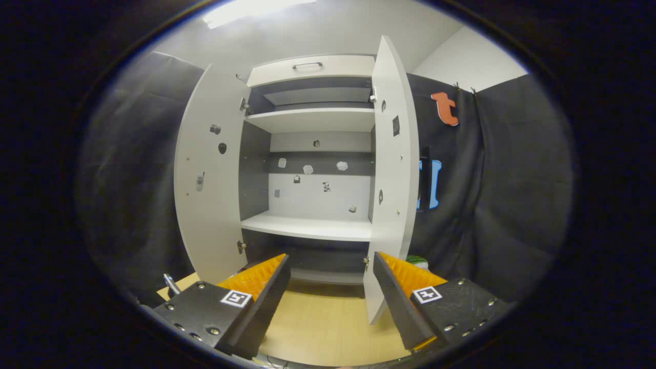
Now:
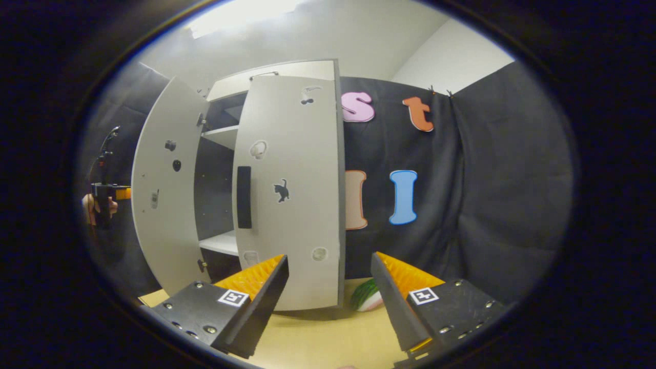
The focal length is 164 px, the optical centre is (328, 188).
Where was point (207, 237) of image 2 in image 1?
[247, 217]
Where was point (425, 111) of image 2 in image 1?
[451, 107]
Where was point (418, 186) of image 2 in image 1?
[442, 175]
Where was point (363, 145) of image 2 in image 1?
hidden
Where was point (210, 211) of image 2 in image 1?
[251, 193]
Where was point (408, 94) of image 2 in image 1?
[436, 89]
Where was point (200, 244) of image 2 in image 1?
[242, 225]
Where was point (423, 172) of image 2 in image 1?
[447, 163]
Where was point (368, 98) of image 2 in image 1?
hidden
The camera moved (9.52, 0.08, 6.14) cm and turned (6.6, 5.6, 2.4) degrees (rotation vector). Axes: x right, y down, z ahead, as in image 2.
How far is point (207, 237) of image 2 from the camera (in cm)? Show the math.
In image 1: (247, 217)
Lens distortion: too large to triangulate
Depth by eye ≈ 49.1 cm
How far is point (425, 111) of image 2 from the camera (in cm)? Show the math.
In image 1: (451, 107)
Lens distortion: too large to triangulate
Depth by eye ≈ 81.8 cm
